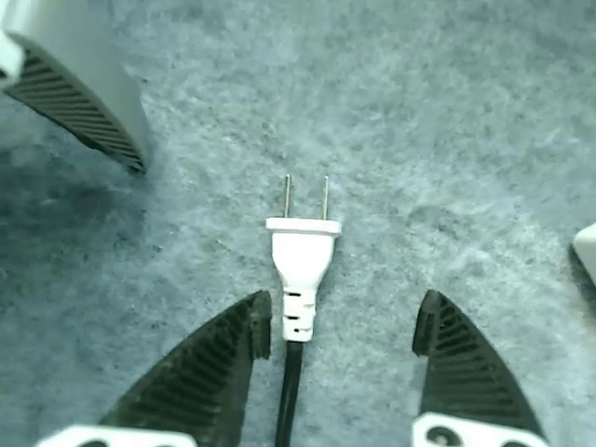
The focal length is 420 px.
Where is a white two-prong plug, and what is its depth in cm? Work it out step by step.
Position in the image: (303, 242)
Edge pixels: (273, 262), (332, 253)
Apparent span = √((332 − 273)² + (262 − 253)²) = 60 px
Actual span ≈ 1.9 cm
Depth = focal length × actual span ÷ apparent span = 420 × 1.9 ÷ 60 = 13.3 cm
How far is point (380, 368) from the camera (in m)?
0.140
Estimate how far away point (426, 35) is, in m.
0.148
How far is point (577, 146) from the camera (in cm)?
14.1
